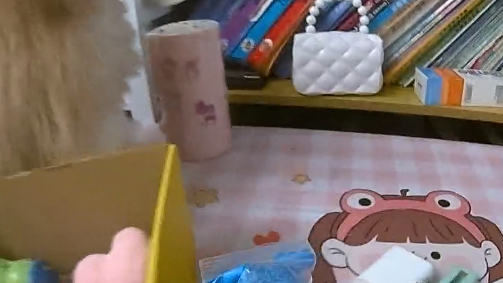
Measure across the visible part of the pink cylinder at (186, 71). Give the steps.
Physical span ≈ 17.5 cm
Edges: (180, 22), (198, 160)
Span in the image = √((198 - 180)² + (160 - 22)²) = 139 px
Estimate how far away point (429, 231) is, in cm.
40.6
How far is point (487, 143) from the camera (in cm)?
58.7
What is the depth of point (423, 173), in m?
0.498
